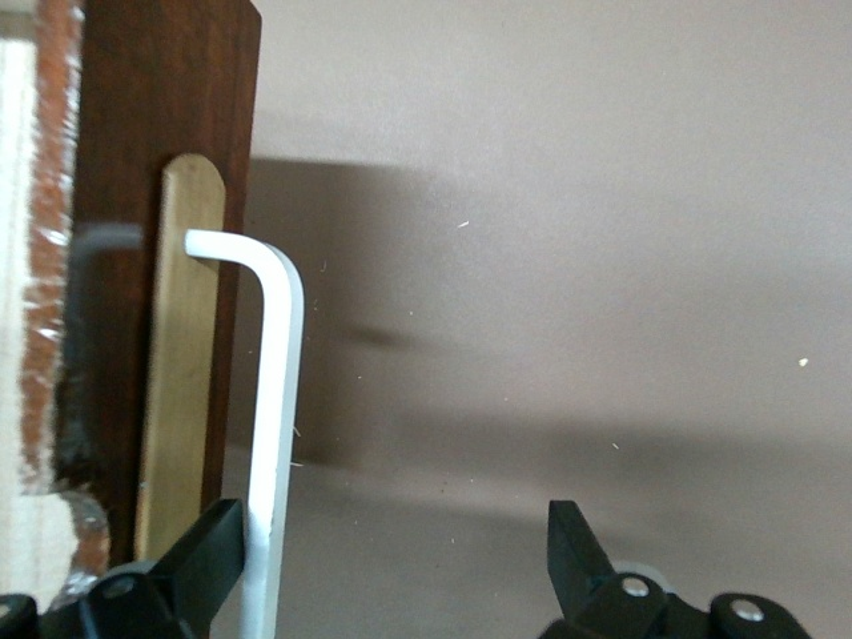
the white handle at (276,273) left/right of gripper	left
